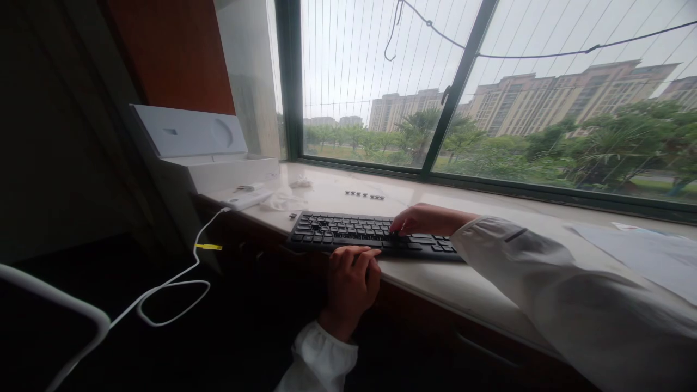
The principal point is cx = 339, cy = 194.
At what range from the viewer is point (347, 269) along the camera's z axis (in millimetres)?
263

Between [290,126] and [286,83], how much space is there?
311 millimetres

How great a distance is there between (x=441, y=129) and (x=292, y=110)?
3.022 feet

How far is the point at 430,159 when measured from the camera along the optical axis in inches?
31.77

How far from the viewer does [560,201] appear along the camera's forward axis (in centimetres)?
66.7

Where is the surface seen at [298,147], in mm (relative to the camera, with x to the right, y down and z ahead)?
(-308, -476, 1277)

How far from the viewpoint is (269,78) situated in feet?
5.68

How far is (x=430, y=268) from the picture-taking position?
0.945ft

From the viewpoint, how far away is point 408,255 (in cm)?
31.4

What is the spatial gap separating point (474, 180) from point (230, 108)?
119.1 centimetres

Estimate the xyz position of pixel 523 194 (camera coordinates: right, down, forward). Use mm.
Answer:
(798, -5, 727)

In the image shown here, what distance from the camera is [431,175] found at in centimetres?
85.4

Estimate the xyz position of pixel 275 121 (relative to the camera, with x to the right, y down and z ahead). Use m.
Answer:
(-0.749, -1.128, 1.962)

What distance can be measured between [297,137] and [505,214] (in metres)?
1.27

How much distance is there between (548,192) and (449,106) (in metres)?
0.59

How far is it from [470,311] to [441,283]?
1.80 inches

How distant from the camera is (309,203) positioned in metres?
0.54

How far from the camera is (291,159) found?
132.3 centimetres
